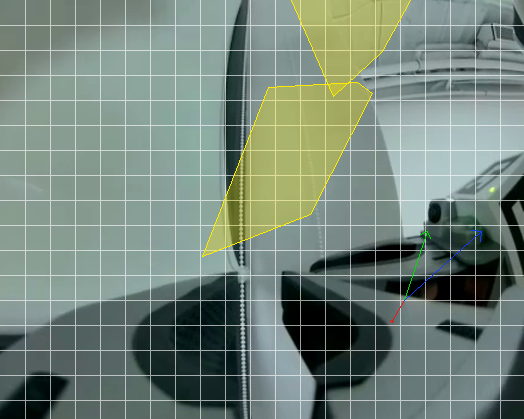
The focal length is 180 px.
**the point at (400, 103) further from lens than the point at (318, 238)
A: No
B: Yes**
B

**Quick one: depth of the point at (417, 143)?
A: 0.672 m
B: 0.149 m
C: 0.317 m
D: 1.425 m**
D

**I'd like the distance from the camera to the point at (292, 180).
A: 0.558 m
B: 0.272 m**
B

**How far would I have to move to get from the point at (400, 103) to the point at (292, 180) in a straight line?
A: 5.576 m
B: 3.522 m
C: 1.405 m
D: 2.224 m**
D

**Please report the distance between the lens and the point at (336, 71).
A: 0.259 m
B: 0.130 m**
A

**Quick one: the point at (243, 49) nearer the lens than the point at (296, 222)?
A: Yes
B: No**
B

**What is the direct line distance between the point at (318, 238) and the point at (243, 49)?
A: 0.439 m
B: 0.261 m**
A

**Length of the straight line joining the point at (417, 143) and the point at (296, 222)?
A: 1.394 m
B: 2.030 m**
B

